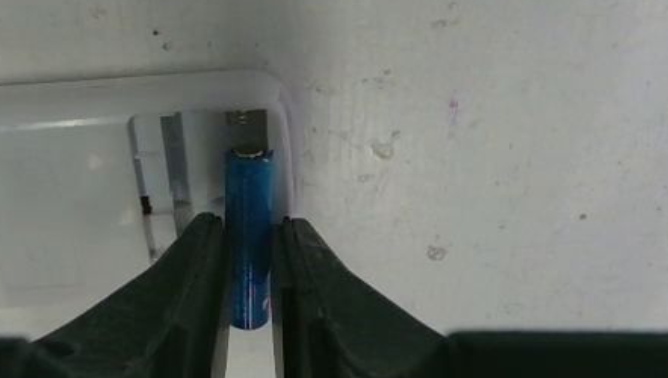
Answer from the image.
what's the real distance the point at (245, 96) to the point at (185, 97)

12 mm

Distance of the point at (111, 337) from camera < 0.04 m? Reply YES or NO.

NO

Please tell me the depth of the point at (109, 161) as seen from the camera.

133 mm

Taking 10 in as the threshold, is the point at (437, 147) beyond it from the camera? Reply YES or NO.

NO

